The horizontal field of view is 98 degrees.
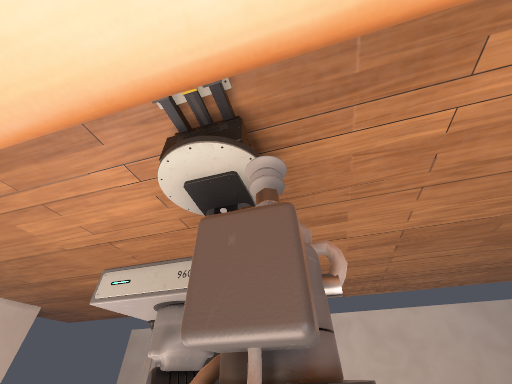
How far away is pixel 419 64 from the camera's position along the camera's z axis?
30.85 inches

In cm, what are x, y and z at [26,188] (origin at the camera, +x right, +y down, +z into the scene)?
(-127.0, -1.9, 123.9)

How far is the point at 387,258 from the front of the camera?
6.865 ft

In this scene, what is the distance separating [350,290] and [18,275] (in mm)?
3654

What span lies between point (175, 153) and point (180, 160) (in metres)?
0.033

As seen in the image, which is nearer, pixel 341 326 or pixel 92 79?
pixel 92 79

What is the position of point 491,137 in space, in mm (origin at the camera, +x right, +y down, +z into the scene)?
(1089, -252, 1035)

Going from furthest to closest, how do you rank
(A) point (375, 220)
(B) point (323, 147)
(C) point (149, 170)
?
(A) point (375, 220)
(C) point (149, 170)
(B) point (323, 147)

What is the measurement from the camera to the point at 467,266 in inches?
90.31

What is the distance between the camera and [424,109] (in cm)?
91.8

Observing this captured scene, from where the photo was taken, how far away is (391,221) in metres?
1.586

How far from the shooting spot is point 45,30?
7.6 cm

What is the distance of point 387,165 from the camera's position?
3.805ft

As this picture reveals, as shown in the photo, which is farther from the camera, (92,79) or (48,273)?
(48,273)

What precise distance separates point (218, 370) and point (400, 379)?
456.0 cm

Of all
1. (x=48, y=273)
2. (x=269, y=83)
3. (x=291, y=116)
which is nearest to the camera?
(x=269, y=83)

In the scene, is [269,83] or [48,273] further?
[48,273]

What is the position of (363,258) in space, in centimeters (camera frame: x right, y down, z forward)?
(100.0, 61.8, 208.1)

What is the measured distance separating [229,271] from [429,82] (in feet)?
3.609

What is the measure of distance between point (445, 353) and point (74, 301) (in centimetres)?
522.8

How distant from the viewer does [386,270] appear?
233.4 cm

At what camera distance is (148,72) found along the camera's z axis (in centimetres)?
8.7

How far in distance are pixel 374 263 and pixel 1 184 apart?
280.9 cm
